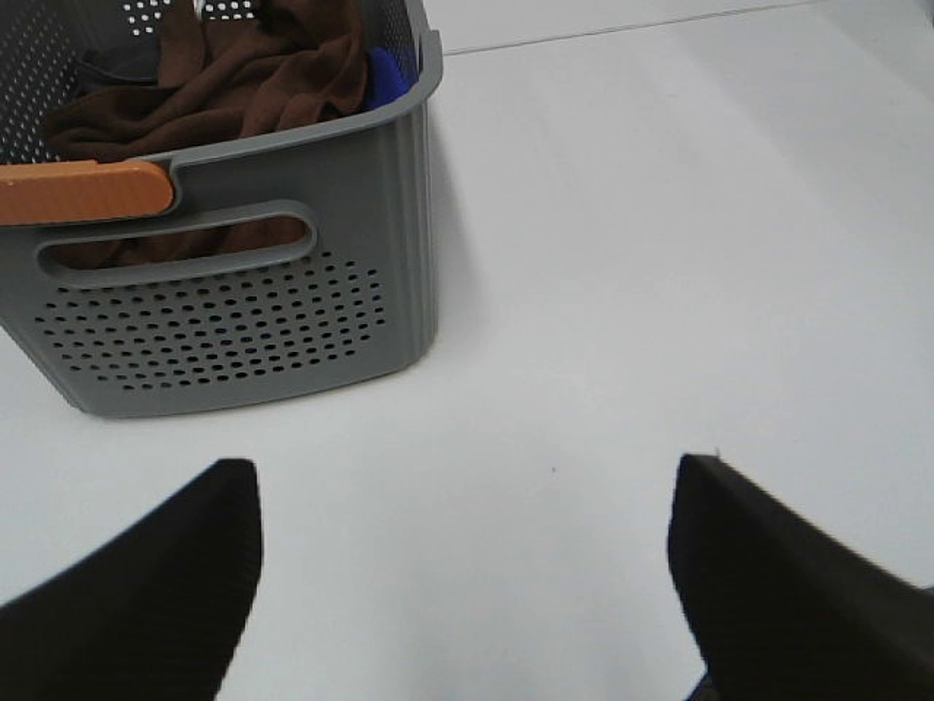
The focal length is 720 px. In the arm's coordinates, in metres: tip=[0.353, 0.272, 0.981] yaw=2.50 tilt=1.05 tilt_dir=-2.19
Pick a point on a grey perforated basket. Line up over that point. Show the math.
Grey perforated basket: pixel (247, 307)
Where the gripper would land: below the image
Gap right in the image ≈ -0.113 m
Gap up in the image ≈ 0.184 m
Image right, in the arm's axes = (cos(yaw), sin(yaw)) = (cos(2.50), sin(2.50)) = (-0.801, 0.598)
Image up, in the arm's axes = (-sin(yaw), cos(yaw)) = (-0.598, -0.801)
Move = gap right × image right + gap up × image up = -0.113 × (-0.801, 0.598) + 0.184 × (-0.598, -0.801) = (-0.020, -0.215) m
Goal = tip + move = (0.353, 0.272) + (-0.020, -0.215) = (0.333, 0.057) m
Distance to move = √((-0.020)² + (-0.215)²) = 0.216 m
Lined up to begin with (within 0.02 m)? 0.216 ≥ 0.02, so no
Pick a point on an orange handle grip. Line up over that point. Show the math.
Orange handle grip: pixel (82, 190)
Where the gripper would land: below the image
Gap right in the image ≈ -0.150 m
Gap up in the image ≈ 0.167 m
Image right, in the arm's axes = (cos(yaw), sin(yaw)) = (cos(2.50), sin(2.50)) = (-0.801, 0.598)
Image up, in the arm's axes = (-sin(yaw), cos(yaw)) = (-0.598, -0.801)
Move = gap right × image right + gap up × image up = -0.150 × (-0.801, 0.598) + 0.167 × (-0.598, -0.801) = (0.020, -0.223) m
Goal = tip + move = (0.353, 0.272) + (0.020, -0.223) = (0.373, 0.049) m
Distance to move = √(0.020² + (-0.223)²) = 0.224 m
Lined up to begin with (within 0.02 m)? 0.224 ≥ 0.02, so no
